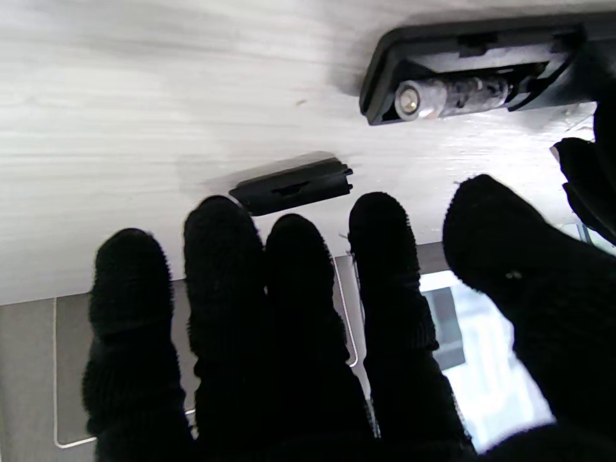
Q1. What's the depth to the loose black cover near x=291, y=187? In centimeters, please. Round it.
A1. 18

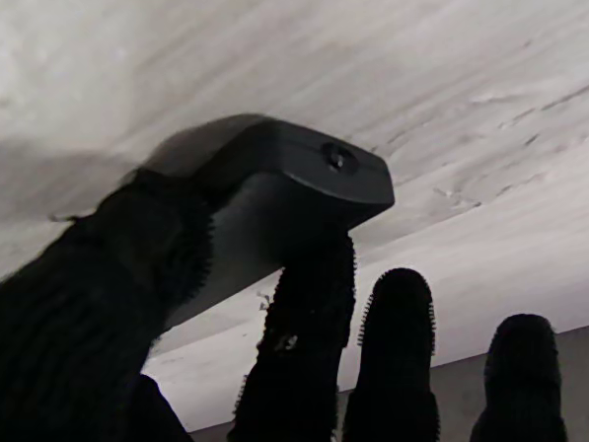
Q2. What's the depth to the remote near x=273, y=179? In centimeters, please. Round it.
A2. 10

